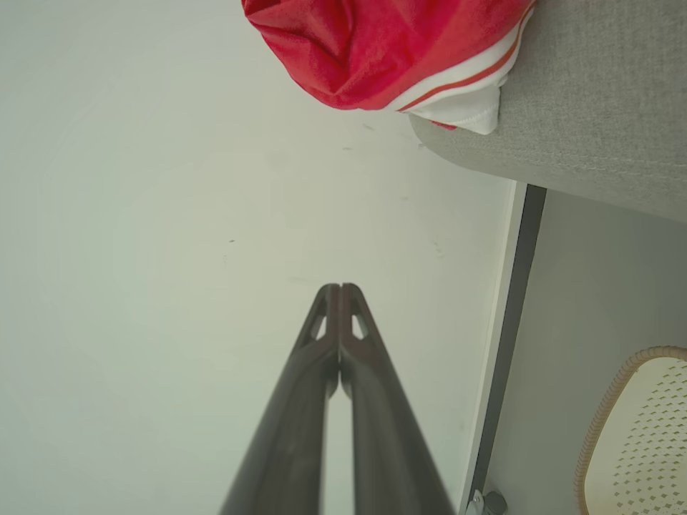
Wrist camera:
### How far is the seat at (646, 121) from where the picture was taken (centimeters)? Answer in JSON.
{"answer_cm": 14.1}

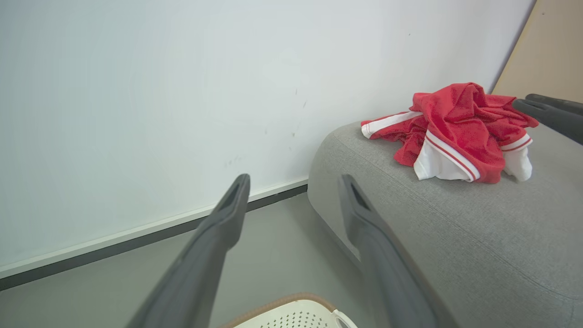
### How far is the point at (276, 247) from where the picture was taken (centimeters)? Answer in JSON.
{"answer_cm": 66.4}

